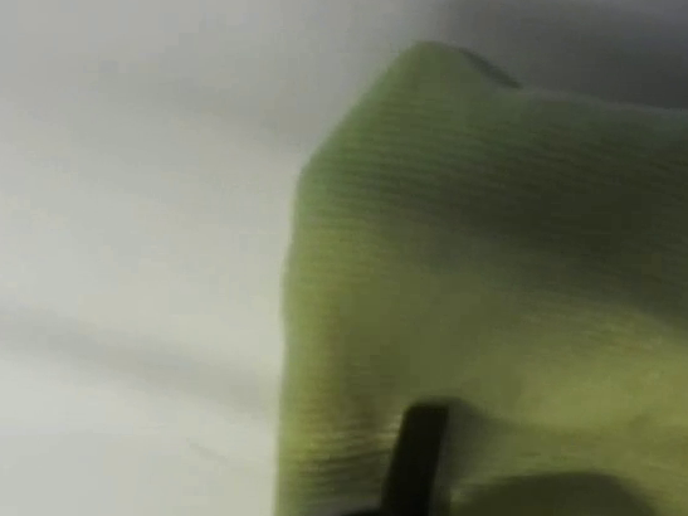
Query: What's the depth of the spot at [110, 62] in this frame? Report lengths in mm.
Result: 179 millimeters
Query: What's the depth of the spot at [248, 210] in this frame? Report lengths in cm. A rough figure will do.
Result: 19 centimeters
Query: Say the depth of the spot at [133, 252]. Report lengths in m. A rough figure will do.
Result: 0.19 meters
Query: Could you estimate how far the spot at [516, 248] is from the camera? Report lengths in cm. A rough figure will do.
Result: 14 centimeters
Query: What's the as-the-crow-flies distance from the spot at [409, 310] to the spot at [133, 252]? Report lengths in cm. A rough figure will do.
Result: 7 centimeters
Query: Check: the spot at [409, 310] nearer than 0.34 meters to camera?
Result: yes
